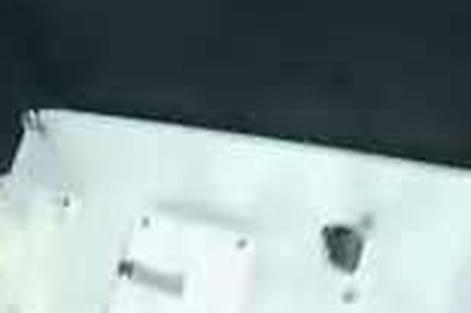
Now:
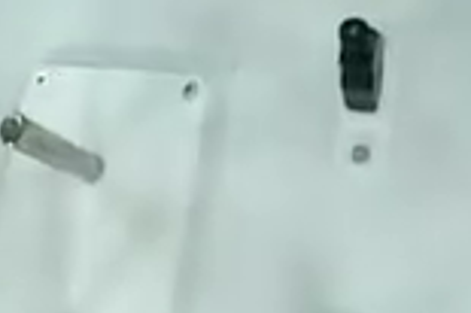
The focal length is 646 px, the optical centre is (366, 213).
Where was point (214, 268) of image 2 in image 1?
out of view
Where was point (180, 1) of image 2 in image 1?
[242, 174]
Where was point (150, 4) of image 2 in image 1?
[221, 173]
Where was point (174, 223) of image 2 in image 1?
out of view
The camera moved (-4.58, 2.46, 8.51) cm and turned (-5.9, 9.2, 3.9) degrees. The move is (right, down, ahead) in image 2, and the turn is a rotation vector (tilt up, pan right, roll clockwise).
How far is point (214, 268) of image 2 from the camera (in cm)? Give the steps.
Match in image 1: out of view, so can't triangulate
Depth by eye ≈ 17.1 cm
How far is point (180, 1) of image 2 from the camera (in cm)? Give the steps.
Match in image 1: (242, 174)
Lens distortion: too large to triangulate
Depth by eye ≈ 18.7 cm
